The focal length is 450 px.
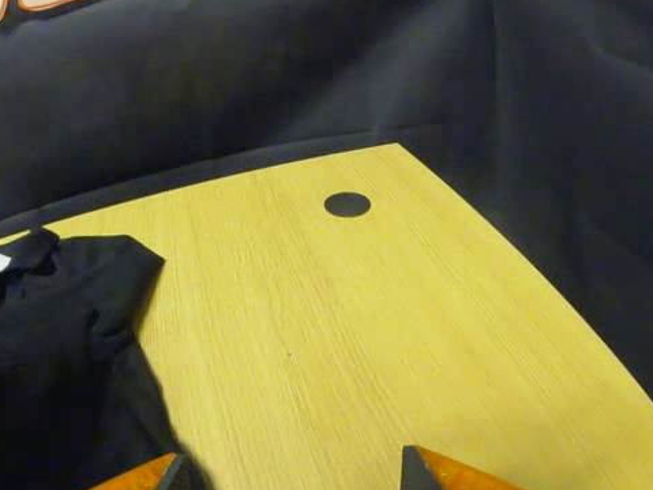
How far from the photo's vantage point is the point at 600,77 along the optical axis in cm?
60.3

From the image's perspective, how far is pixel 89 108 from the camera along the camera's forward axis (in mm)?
607

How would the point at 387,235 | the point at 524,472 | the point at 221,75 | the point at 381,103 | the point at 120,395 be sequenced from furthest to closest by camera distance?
the point at 381,103 → the point at 221,75 → the point at 387,235 → the point at 120,395 → the point at 524,472

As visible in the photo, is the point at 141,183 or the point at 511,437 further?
the point at 141,183

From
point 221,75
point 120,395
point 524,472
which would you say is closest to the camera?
point 524,472

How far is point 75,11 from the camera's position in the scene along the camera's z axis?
50.5cm

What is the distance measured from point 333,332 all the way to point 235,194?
0.943ft

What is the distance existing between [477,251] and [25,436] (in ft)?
1.500

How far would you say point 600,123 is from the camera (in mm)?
649

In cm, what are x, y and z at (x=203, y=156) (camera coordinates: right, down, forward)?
(-20.5, -17.9, 74.4)

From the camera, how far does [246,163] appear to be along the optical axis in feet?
2.565

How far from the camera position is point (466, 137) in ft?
3.011

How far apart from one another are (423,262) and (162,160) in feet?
1.633

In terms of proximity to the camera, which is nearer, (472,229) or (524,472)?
(524,472)

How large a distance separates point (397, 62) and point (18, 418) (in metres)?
0.819

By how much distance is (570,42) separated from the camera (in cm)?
62.4

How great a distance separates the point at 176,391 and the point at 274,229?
0.781 ft

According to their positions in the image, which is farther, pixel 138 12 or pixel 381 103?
pixel 381 103

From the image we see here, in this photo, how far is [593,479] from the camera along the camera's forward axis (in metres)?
0.227

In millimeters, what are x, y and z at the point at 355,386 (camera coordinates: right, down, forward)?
(23, 116, 313)

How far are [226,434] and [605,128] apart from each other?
763mm

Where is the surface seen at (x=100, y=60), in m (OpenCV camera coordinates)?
(-0.326, -0.332, 0.569)

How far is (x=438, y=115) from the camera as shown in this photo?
2.830ft
